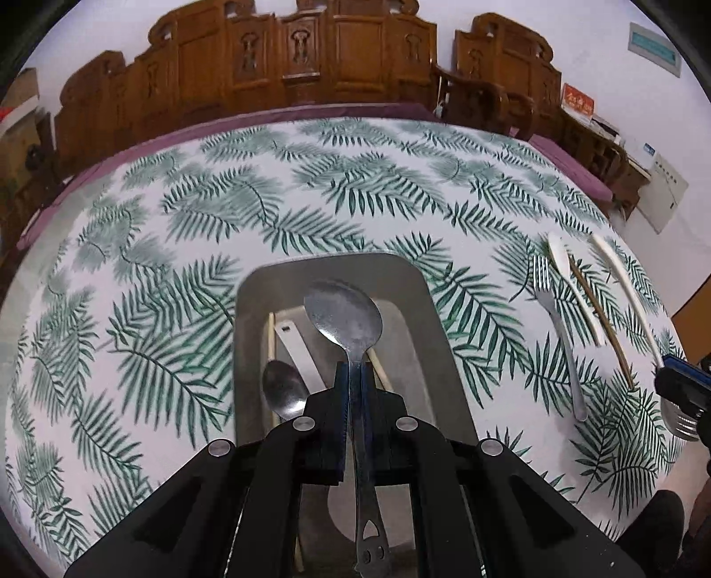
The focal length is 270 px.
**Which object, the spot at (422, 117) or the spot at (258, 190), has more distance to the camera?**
The spot at (422, 117).

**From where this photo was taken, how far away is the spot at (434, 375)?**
0.17 meters.

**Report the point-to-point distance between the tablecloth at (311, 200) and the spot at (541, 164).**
0.57 meters.

